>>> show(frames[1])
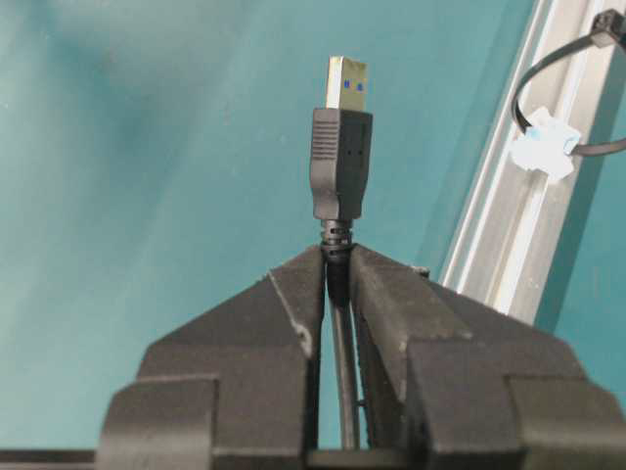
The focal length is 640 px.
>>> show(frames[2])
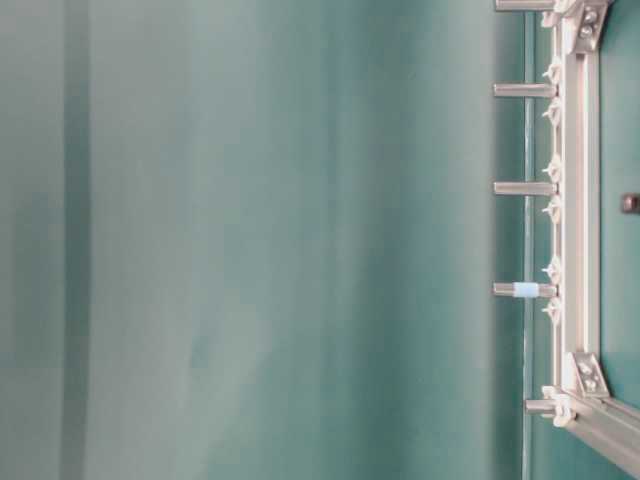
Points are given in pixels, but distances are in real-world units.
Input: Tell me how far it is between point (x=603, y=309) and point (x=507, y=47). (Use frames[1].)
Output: 11.5 cm
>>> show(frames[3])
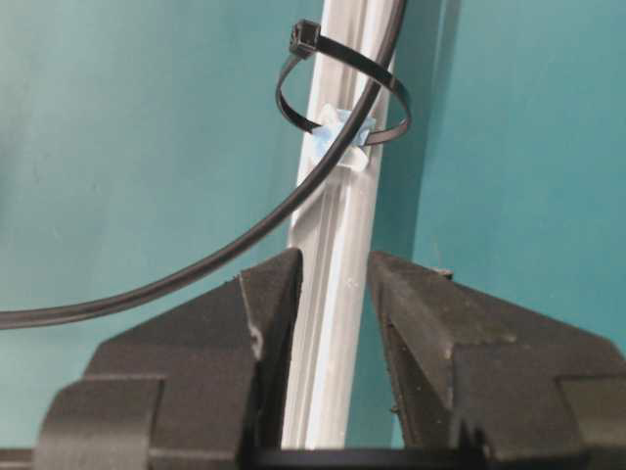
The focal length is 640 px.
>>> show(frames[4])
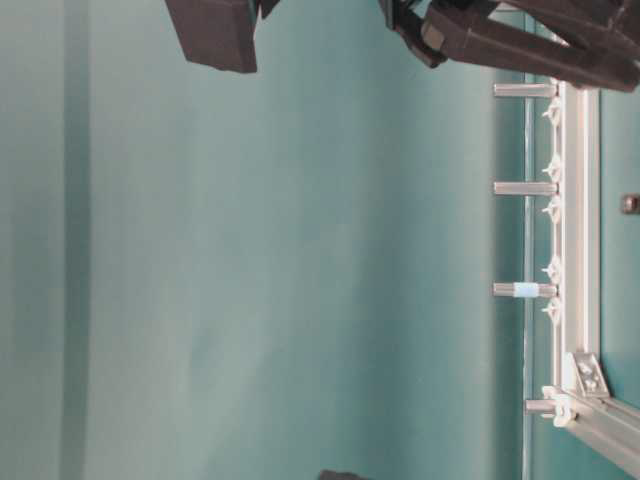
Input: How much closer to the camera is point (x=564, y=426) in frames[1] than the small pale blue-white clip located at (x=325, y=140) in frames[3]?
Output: 15.3 cm
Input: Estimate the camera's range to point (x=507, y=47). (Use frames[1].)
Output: 26.9 cm
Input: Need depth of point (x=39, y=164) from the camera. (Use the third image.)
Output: 24.9 cm
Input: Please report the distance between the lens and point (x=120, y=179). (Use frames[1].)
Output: 24.0 cm
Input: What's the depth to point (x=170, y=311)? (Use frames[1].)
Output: 23.0 cm
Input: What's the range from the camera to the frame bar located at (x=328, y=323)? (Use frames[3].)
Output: 22.4 cm
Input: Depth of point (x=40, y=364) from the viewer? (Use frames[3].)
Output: 23.4 cm
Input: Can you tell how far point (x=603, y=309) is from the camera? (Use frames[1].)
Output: 24.8 cm
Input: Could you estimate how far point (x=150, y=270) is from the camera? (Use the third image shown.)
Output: 24.3 cm
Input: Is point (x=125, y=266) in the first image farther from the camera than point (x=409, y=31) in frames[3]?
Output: no
